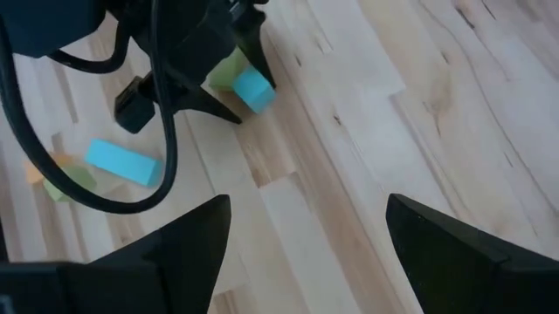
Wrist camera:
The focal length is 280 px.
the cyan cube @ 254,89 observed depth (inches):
10.8
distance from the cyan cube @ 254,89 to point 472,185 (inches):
8.6
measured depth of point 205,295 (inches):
3.2
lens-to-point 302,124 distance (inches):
11.4
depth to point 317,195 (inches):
10.9
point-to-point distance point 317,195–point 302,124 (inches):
2.9
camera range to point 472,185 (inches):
9.9
